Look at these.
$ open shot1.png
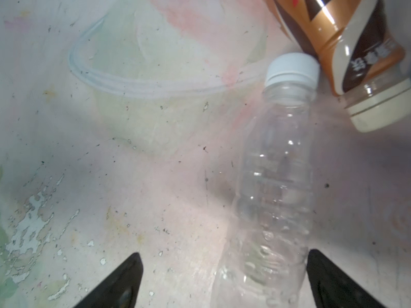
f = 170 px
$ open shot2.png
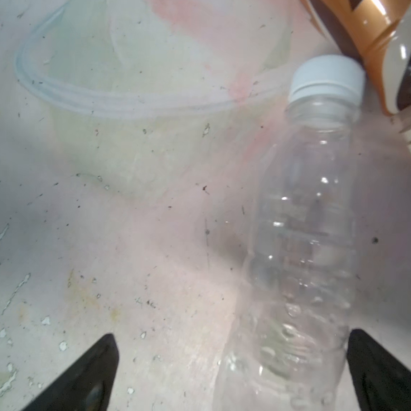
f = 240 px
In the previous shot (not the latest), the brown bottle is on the right.
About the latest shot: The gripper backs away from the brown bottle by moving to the left.
